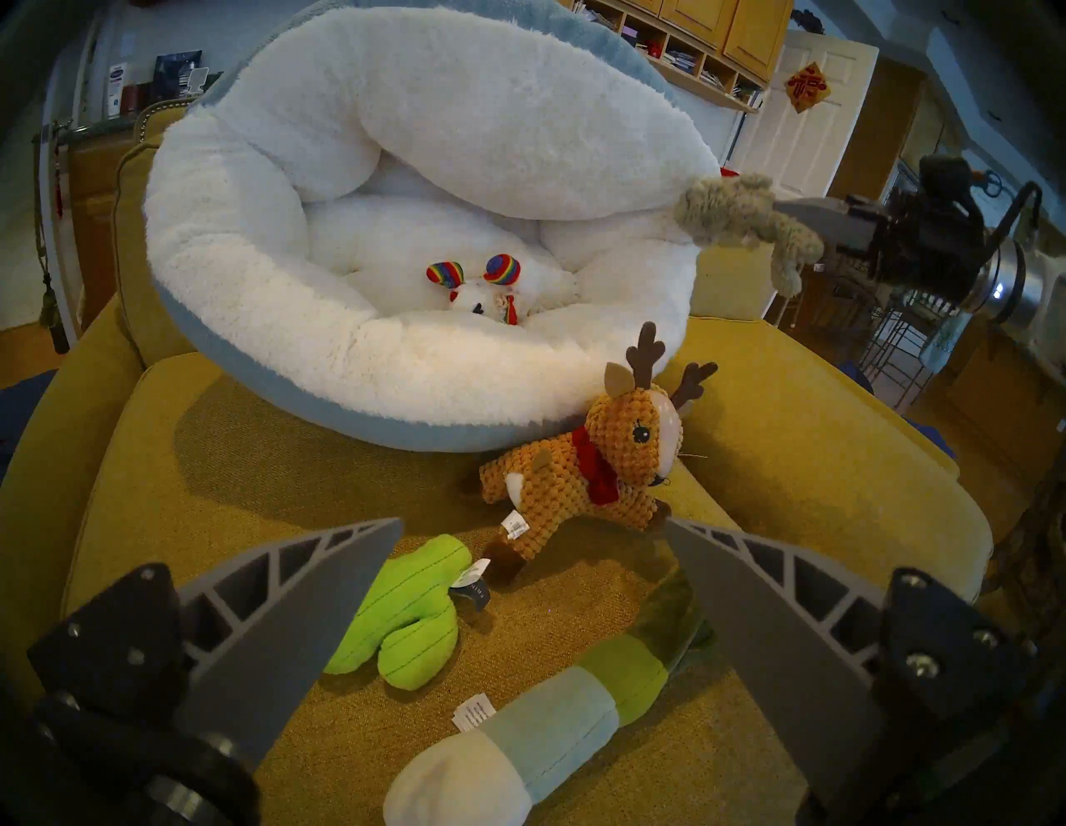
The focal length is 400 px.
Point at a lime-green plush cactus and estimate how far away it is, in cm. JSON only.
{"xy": [405, 618], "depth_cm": 21.0}
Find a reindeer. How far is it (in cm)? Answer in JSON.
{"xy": [597, 468], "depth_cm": 27.9}
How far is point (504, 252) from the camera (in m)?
0.46
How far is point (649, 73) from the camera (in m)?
0.30
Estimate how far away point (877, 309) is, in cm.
262.8
